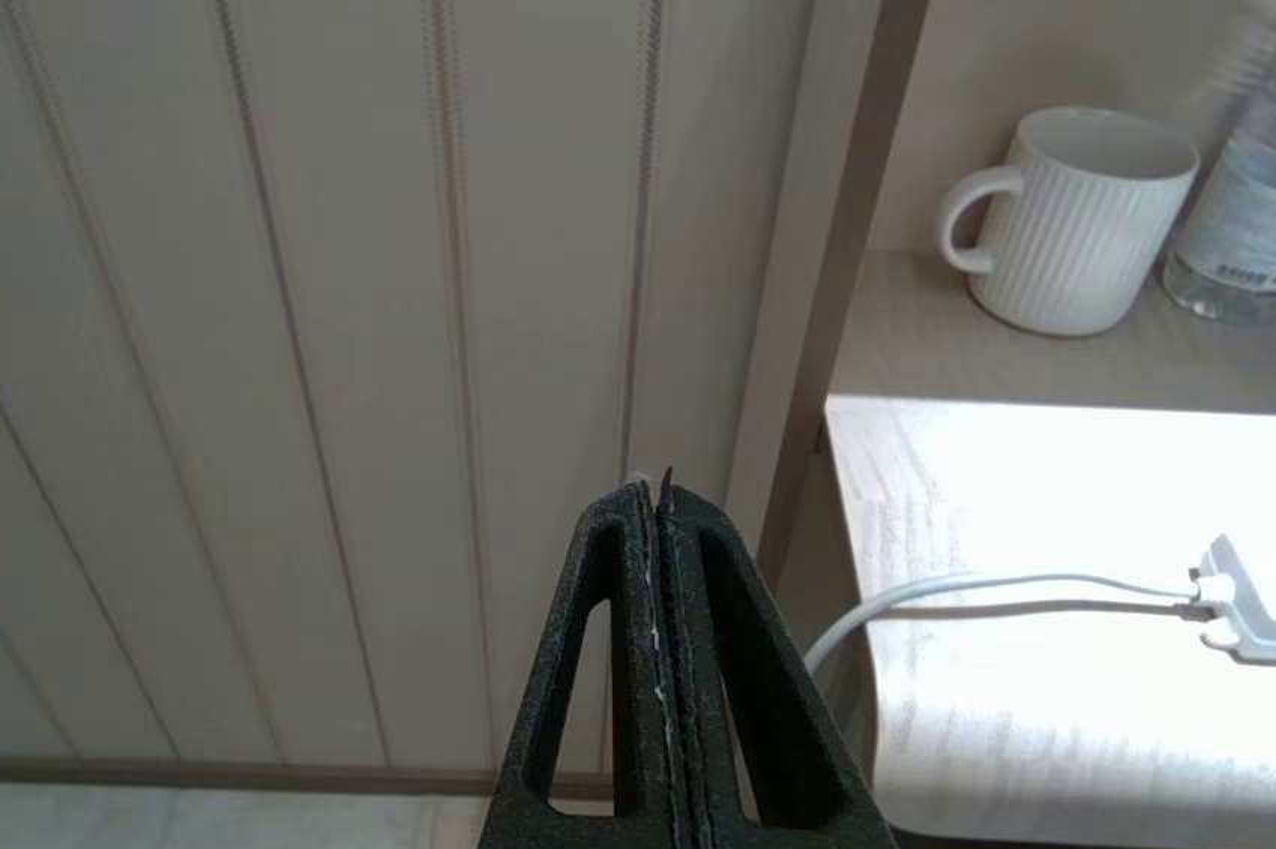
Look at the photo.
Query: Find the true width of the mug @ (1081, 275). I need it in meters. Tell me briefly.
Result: The real-world width of the mug @ (1081, 275) is close to 0.109 meters.
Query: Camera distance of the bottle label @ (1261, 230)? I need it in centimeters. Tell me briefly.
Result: The camera is separated from the bottle label @ (1261, 230) by 57.3 centimeters.
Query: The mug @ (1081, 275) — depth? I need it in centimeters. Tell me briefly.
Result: The distance from the camera to the mug @ (1081, 275) is 56.8 centimeters.
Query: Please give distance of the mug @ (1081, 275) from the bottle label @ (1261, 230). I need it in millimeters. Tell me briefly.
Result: The segment joining the mug @ (1081, 275) and the bottle label @ (1261, 230) has a length of 108 millimeters.
